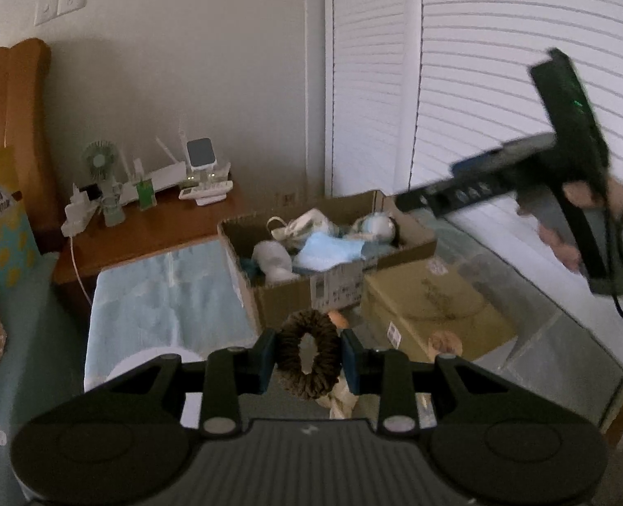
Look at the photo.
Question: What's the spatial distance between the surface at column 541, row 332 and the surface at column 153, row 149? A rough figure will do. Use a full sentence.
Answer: A straight line from the surface at column 541, row 332 to the surface at column 153, row 149 would be 39 inches long.

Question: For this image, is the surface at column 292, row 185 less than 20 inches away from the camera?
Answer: No

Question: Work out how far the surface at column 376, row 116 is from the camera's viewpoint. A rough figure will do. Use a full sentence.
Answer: Looking through the camera, the surface at column 376, row 116 is about 27 inches away.

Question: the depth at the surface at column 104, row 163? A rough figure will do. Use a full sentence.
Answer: The photo places the surface at column 104, row 163 at a depth of 22 inches.

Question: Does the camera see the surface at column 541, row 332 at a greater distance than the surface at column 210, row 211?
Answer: No

